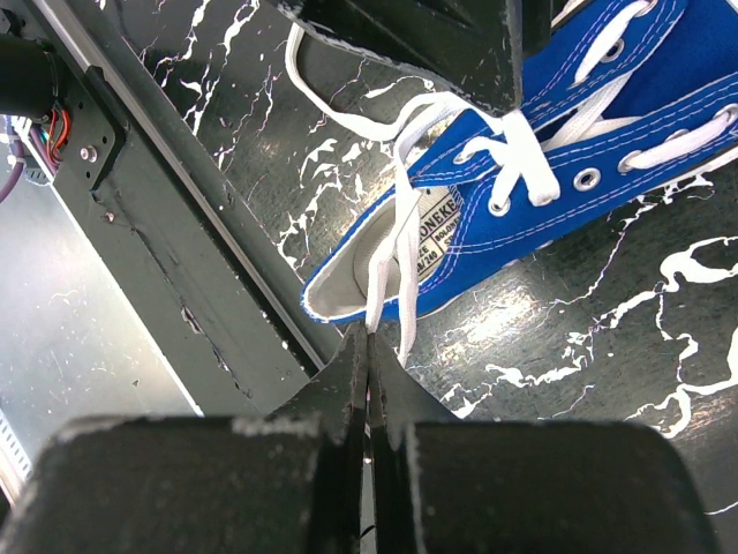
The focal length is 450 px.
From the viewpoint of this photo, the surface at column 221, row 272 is 345 mm away.
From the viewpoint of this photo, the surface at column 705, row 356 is 209 mm away.
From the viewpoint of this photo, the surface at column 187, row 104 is 333 mm away.
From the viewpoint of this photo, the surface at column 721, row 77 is 149 mm away.
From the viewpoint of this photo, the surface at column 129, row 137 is 367 mm away.
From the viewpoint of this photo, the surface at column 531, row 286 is 241 mm away.
